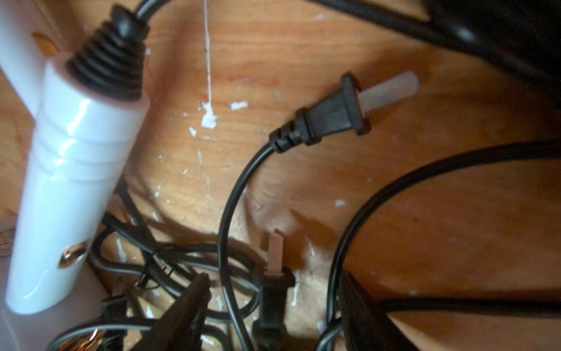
Query: What left/right and up/down correction puts the black plug at (337, 115) dead ahead of the jaws?
Result: Right by 0.024 meters; up by 0.072 meters.
Query: Along the gripper's pointing direction, how far is the fingertip plane from the black plug at (337, 115)?
Result: 0.016 meters.
